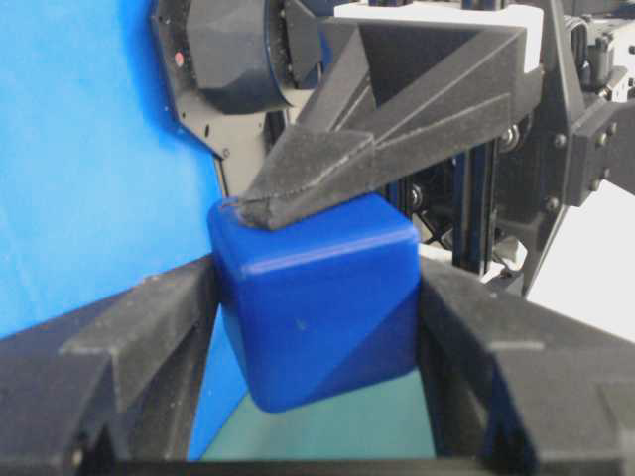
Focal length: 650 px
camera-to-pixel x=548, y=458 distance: 7.9 cm.
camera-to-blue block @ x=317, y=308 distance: 13.8 cm.
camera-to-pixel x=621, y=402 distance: 7.9 cm.
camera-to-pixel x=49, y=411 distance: 7.8 cm.
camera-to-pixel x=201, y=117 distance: 53.9 cm.
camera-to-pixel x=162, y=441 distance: 12.1 cm.
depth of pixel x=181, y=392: 13.2 cm.
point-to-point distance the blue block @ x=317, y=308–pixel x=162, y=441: 4.1 cm.
